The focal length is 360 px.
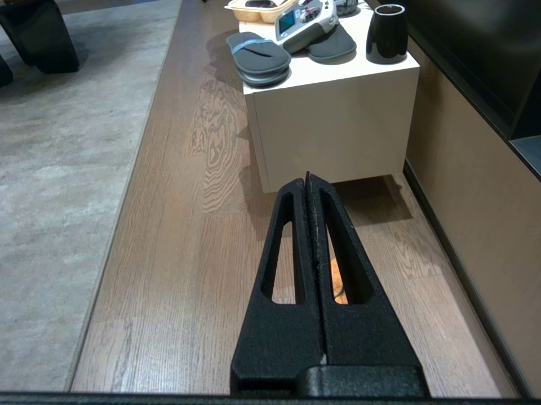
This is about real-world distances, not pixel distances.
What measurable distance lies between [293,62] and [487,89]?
0.41 m

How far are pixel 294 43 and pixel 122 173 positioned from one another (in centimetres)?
77.9

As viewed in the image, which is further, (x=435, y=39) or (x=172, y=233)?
(x=172, y=233)

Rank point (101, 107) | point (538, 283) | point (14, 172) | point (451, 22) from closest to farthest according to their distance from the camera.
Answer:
point (538, 283), point (451, 22), point (14, 172), point (101, 107)

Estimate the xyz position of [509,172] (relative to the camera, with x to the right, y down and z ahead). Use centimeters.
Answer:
(40.4, -5.2, 60.4)

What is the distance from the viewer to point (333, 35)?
84.1 cm

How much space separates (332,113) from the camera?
0.82m

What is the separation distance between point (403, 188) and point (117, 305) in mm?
853

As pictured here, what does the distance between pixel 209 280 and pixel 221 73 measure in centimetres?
115.8

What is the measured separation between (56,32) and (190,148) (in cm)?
111.2

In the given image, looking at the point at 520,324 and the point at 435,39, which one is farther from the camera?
the point at 435,39

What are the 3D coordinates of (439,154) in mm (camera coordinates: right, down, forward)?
(405, -116, 863)

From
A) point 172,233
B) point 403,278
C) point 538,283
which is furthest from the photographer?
point 172,233

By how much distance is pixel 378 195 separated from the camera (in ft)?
3.49

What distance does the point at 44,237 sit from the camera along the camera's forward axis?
110.1 cm

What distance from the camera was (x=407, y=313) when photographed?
80.3 cm

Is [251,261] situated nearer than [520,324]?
No

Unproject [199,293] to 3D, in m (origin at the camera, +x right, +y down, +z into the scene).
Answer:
(-0.179, 0.224, 0.906)

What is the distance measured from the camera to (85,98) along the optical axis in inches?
67.44

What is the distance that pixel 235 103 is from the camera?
1530mm

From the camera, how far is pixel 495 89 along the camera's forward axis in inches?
25.25

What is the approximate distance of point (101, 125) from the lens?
1.52 m

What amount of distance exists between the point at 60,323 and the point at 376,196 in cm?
90.3
